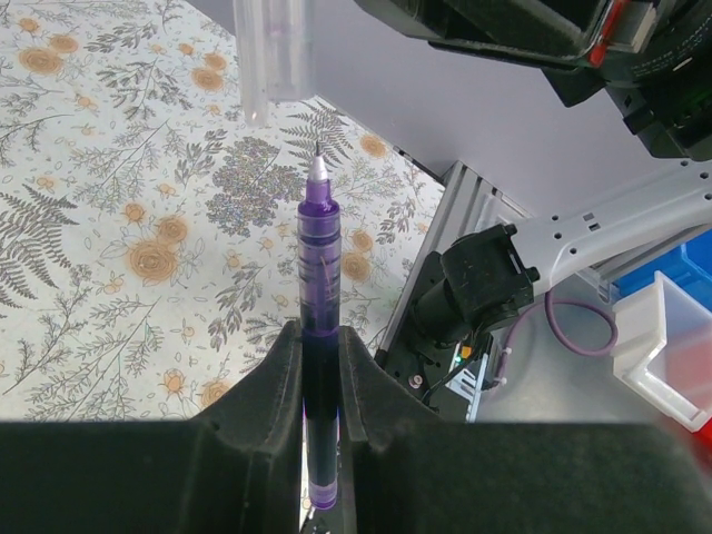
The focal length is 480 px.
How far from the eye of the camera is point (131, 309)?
405 mm

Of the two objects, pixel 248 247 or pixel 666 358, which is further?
pixel 666 358

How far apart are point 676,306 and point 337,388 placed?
75.1 centimetres

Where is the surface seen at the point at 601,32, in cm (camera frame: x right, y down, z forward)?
(5.7, -5.5, 11.4)

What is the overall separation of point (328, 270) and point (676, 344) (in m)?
0.80

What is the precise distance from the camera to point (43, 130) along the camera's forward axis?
17.81 inches

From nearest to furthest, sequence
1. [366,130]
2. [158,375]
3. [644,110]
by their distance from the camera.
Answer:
[644,110], [158,375], [366,130]

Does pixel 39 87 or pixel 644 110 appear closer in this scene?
pixel 644 110

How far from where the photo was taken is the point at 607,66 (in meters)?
0.20

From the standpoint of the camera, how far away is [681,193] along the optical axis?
0.41m

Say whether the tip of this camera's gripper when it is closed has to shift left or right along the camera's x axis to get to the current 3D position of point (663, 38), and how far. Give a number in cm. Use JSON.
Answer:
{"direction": "right", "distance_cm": 12.1}

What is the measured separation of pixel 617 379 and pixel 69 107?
75.9cm

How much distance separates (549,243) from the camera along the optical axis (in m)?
0.43

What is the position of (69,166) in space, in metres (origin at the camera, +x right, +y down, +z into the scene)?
(-0.277, -0.097, 0.446)

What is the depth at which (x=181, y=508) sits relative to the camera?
0.114 ft

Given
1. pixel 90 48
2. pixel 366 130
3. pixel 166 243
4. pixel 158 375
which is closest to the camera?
pixel 158 375

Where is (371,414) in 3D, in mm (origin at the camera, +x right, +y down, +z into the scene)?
(2, 25, 80)

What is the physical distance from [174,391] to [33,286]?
5.64 inches

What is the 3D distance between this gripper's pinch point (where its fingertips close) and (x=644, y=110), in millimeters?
193

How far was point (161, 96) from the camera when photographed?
21.54 inches

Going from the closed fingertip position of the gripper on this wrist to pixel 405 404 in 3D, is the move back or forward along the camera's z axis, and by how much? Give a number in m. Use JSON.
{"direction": "back", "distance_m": 0.063}

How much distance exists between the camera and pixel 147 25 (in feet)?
1.96

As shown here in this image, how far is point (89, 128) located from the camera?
478mm

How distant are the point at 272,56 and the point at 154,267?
1.291 feet

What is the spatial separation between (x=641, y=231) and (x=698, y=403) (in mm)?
375

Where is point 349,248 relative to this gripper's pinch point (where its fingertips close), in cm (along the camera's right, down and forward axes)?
(0.2, -4.2, 41.4)

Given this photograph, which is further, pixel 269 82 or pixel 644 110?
pixel 644 110
